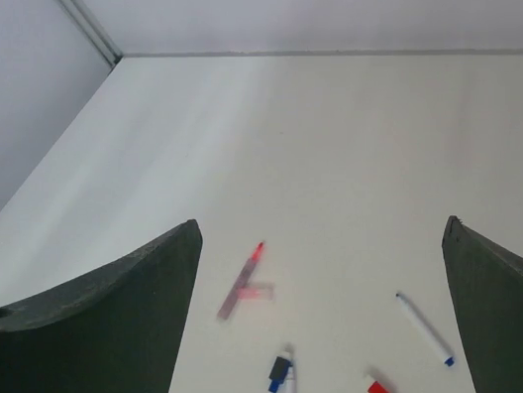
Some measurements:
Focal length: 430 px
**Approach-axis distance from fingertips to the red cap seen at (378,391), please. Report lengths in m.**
It's 0.016 meters.

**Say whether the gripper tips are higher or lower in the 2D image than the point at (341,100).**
In the 2D image, the gripper tips appear lower than the point at (341,100).

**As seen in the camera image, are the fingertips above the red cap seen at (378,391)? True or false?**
True.

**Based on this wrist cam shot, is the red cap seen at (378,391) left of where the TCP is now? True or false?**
false

